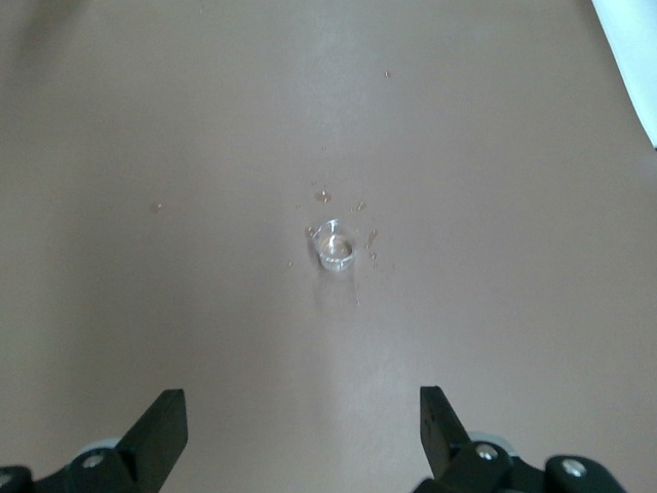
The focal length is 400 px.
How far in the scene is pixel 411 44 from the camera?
598mm

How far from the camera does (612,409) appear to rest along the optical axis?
0.46m

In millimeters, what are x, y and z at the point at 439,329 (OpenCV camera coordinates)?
(133, 98, 482)

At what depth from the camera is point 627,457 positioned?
444 mm

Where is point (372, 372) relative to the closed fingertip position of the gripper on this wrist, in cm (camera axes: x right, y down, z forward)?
(6.0, 8.7, 30.5)

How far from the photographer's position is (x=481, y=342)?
47.8cm

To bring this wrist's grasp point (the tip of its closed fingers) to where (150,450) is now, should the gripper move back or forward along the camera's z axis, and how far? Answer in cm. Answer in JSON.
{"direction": "back", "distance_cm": 4.5}

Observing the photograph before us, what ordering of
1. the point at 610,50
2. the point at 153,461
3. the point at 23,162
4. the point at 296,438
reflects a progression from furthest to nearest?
the point at 610,50, the point at 23,162, the point at 296,438, the point at 153,461

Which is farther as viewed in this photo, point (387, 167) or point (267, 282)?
point (387, 167)

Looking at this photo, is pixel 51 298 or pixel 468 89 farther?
pixel 468 89

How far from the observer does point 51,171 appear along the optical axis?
542 mm

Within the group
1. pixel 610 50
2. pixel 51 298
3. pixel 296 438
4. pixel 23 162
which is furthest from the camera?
pixel 610 50

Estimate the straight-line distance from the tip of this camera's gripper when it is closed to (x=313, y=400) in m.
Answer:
0.32

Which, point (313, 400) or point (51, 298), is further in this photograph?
point (51, 298)

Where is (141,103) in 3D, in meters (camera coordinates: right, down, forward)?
(-0.275, -0.210, 0.572)

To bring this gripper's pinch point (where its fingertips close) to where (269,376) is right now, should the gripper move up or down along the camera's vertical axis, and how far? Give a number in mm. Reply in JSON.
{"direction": "down", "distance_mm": 92}

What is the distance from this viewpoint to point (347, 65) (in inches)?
23.18

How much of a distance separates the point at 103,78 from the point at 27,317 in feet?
1.16

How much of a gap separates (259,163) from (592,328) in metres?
0.47

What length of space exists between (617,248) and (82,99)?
768 millimetres

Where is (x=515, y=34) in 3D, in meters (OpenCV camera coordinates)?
(0.284, -0.328, 0.603)

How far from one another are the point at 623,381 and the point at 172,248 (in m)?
0.57

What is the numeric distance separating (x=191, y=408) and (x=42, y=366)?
0.19m

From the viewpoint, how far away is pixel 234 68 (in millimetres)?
588

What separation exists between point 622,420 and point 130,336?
1.927 ft

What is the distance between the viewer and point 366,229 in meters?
0.52

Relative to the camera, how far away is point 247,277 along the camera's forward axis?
0.50 meters
